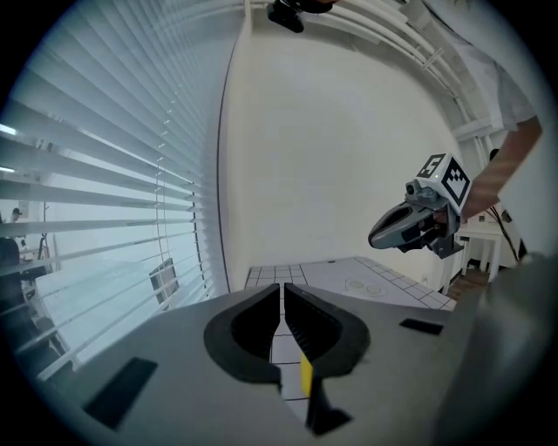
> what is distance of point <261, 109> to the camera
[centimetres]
57.1 centimetres from the camera.
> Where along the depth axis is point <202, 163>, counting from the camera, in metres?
Roughly 0.280 metres from the viewpoint.
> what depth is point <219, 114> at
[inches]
It's 11.3 inches away.
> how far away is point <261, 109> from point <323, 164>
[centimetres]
Estimated: 44.9 centimetres.
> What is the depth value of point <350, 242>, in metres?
Around 0.631 metres.
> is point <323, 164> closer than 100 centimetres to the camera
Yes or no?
yes
